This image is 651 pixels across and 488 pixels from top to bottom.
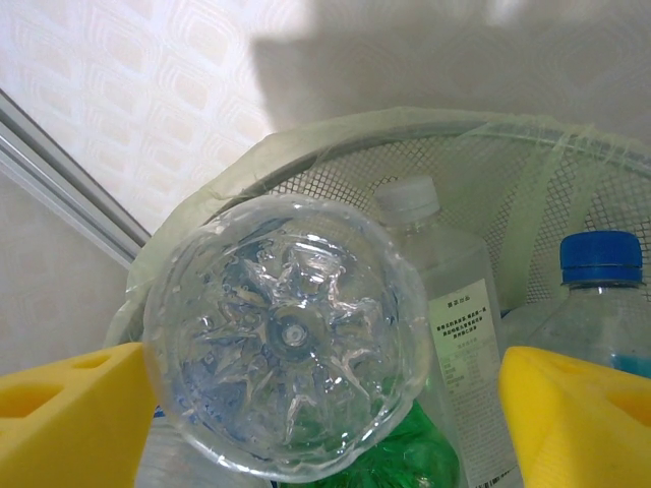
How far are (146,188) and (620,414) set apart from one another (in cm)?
42.1

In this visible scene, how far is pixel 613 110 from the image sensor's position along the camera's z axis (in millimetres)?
244

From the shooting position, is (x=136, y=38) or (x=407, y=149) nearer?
(x=407, y=149)

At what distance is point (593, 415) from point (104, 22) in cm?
30.9

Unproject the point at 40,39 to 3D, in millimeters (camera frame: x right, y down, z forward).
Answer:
(-193, -138, 267)

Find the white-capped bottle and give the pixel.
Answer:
(448,275)

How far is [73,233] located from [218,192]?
0.313 m

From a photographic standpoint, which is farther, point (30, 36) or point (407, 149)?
point (30, 36)

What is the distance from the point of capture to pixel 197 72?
0.272 m

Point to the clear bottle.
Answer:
(284, 336)

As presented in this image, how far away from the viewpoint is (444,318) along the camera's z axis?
7.47 inches

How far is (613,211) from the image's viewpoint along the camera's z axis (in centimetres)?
17.4

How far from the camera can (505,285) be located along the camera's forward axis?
257mm

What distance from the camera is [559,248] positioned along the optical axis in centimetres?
20.6

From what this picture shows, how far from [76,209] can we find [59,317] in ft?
0.368

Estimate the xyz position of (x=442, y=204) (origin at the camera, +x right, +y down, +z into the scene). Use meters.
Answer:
(0.066, -0.021, 0.220)

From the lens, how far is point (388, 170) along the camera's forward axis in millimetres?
207

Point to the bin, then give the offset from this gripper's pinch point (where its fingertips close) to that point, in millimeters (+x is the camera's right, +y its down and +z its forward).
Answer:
(489, 172), offset (81, -64, 102)

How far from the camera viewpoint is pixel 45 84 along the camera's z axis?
303 mm

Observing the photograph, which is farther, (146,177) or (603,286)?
(146,177)
